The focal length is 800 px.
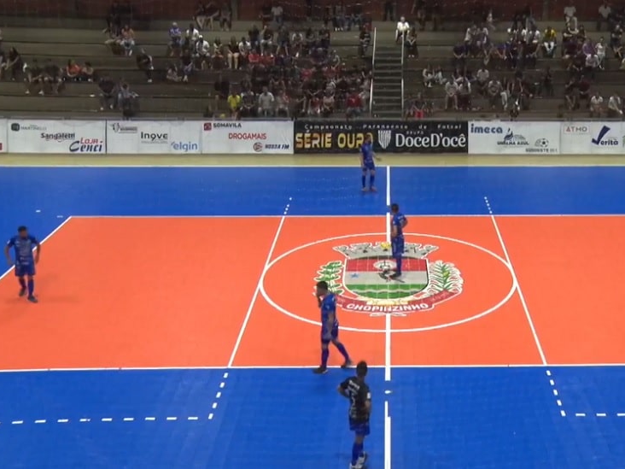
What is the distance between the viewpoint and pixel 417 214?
78.5 ft

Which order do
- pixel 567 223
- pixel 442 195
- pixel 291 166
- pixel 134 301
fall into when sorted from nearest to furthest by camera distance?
pixel 134 301, pixel 567 223, pixel 442 195, pixel 291 166

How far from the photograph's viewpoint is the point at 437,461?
1078 centimetres

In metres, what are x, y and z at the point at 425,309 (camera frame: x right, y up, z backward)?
(2.30, -1.53, -16.18)

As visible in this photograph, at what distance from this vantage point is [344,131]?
35.4 meters

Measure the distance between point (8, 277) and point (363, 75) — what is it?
24.5 metres

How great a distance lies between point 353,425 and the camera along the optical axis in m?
10.4

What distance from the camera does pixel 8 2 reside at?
137 feet

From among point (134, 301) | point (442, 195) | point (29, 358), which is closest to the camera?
point (29, 358)

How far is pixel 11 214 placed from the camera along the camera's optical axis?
79.5 ft

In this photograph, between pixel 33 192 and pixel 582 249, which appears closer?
pixel 582 249

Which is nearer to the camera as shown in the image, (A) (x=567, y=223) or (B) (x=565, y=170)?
(A) (x=567, y=223)

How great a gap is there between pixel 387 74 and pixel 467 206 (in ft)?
55.0

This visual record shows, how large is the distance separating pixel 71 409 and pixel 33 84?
30385 millimetres

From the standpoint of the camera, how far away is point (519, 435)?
11.4m

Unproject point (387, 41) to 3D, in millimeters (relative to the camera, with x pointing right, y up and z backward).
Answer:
(3942, 10179, -41998)

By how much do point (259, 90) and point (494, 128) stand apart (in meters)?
11.7

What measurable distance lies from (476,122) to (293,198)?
39.1 feet

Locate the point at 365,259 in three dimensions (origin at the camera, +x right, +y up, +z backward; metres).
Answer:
(1.27, -0.60, -19.29)

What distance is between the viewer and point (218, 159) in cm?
3445

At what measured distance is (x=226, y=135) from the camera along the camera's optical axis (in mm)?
35576

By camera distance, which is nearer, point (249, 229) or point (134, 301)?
point (134, 301)

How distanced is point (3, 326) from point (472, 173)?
1966 cm
